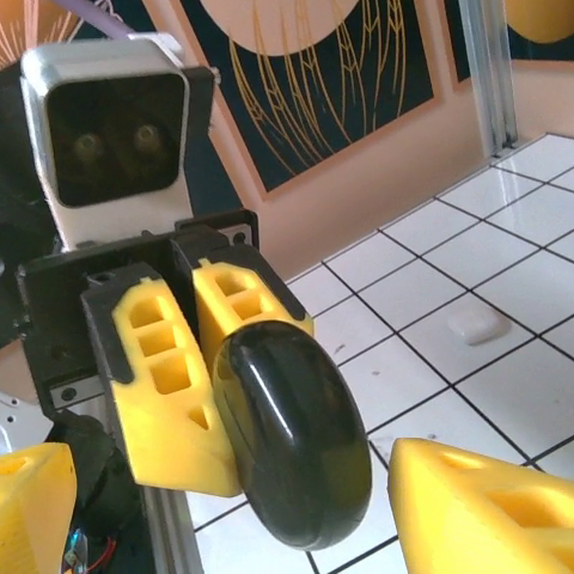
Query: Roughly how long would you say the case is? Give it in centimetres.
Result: Probably 4.9 cm.
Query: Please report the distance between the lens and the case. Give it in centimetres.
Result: About 9.0 cm.
